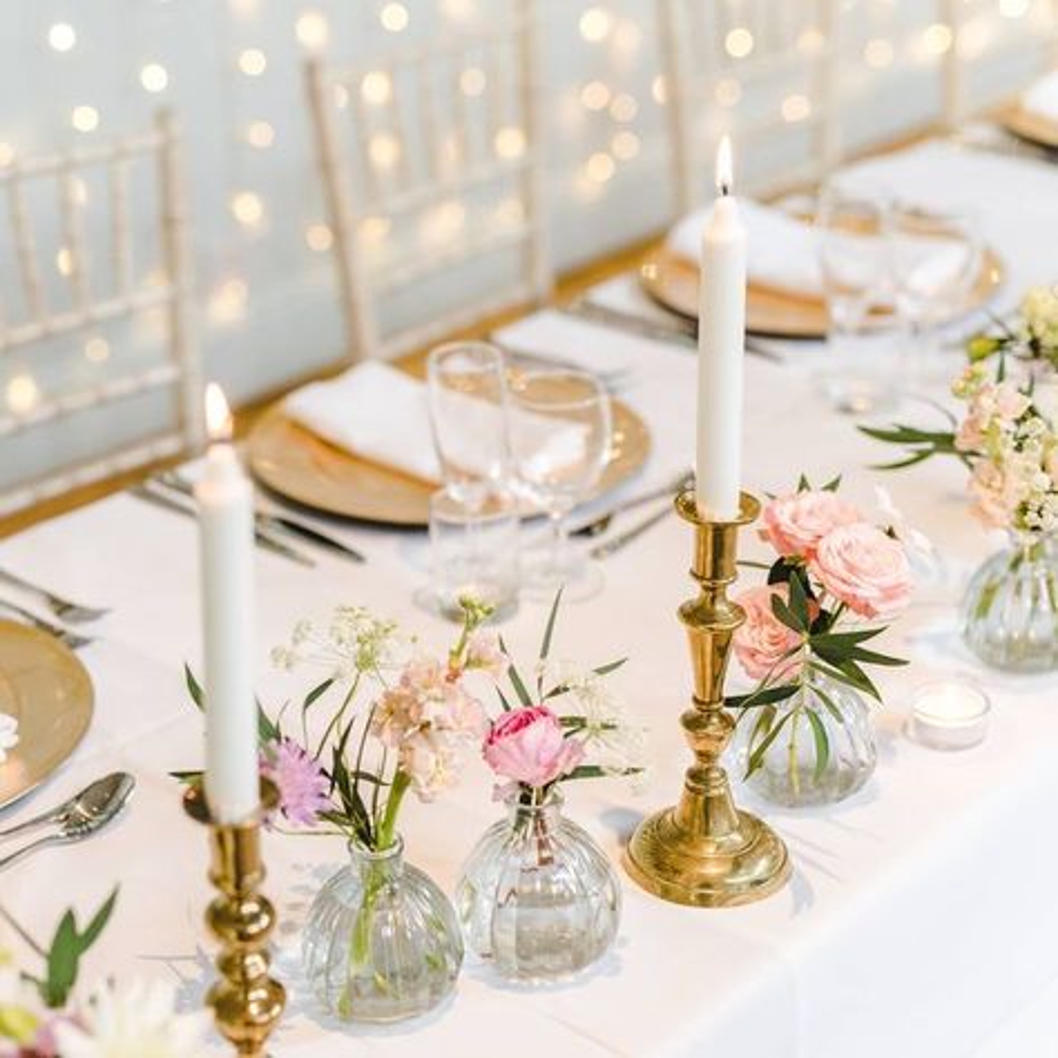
real length of the gold rimmed charger plate @ (380,483) = 0.30 m
the wine glass @ (559,467) vs the white taper candle @ (226,621) (larger) = The white taper candle
the white taper candle @ (226,621) physical width = 0.02 m
real distance the gold rimmed charger plate @ (380,483) to the white folded napkin @ (405,422) = 0.09 m
the white folded napkin @ (405,422) long side = 0.23 m
the brass candlestick holder @ (706,804) maximum length = 0.24 m
